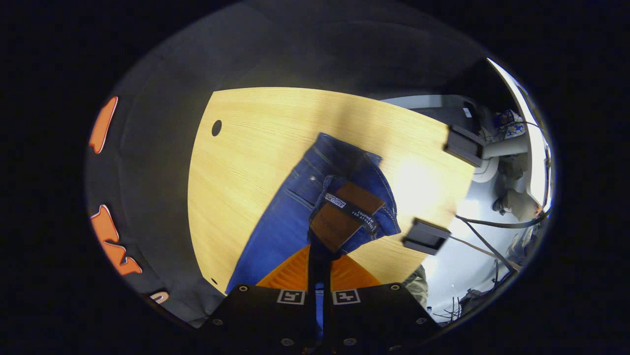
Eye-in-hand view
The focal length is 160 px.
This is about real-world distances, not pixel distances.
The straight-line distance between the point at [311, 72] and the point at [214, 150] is 54.9 centimeters.
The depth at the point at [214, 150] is 39.3 centimeters.
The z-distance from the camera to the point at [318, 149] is 25.0 centimeters.
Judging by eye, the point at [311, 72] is 54.5 centimeters from the camera.
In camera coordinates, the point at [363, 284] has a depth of 7.1 centimeters.
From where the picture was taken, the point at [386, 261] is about 21.5 centimeters away.
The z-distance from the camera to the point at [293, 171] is 27.2 centimeters.
